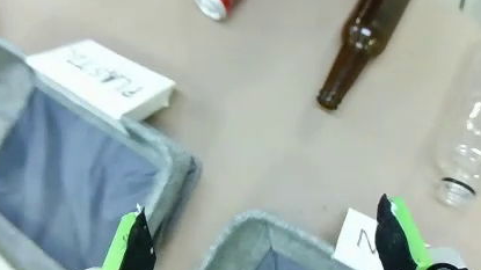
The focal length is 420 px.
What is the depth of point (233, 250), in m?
0.41
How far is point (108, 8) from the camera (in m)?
0.52
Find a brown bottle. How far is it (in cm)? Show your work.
Position in the image: (369, 37)
Edges: (344, 25), (385, 47)
Size in pixels = √((385 - 344)² + (47 - 25)²) = 47 px
Physical size ≈ 5.0 cm
Depth = focal length · physical size / size in pixels = 420 · 5.0 / 47 = 44.7 cm
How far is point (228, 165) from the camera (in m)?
0.46
